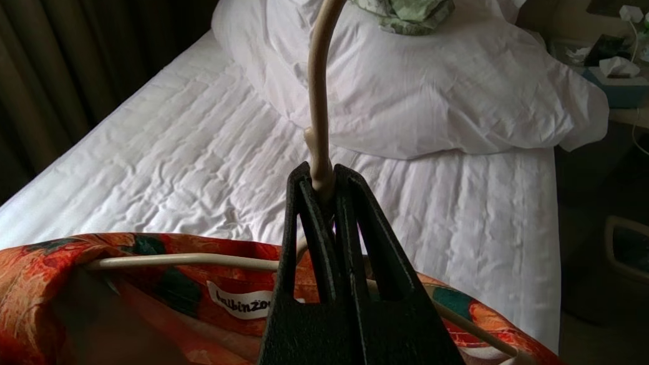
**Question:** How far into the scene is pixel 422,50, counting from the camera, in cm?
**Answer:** The depth is 94.2 centimetres.

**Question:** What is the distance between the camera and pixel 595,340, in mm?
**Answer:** 1358 millimetres from the camera.

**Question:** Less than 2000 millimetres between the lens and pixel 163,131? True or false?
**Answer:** true

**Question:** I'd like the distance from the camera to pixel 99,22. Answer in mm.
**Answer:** I'd estimate 1627 millimetres.

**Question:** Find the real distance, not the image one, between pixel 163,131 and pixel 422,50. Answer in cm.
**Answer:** It comes to 67.7 centimetres.

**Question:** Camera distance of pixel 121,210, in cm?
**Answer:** 85.1 centimetres from the camera.

